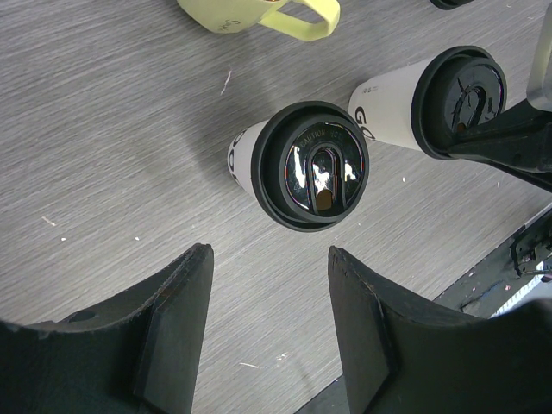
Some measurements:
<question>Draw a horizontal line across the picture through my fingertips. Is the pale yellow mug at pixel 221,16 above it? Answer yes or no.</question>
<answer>yes</answer>
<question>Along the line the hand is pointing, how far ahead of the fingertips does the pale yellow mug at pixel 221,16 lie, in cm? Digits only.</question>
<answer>16.7</answer>
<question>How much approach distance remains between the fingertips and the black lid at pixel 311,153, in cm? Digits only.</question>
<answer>8.1</answer>
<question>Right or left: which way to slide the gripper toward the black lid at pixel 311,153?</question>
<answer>right</answer>
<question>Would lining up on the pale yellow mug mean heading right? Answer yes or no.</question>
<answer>no</answer>
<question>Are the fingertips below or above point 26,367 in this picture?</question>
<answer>above</answer>
